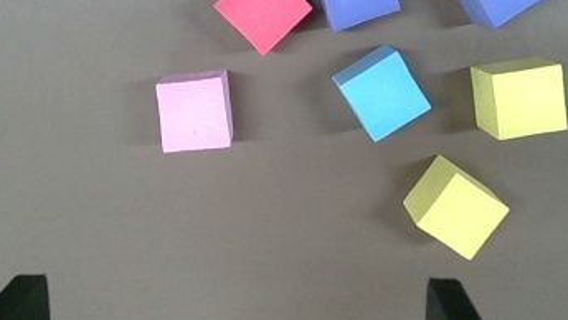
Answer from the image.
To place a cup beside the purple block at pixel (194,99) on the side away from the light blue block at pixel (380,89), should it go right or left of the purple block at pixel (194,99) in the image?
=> left
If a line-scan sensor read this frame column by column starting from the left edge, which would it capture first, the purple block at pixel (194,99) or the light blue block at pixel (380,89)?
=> the purple block
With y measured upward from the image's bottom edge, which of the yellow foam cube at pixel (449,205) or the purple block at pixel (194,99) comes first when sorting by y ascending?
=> the yellow foam cube
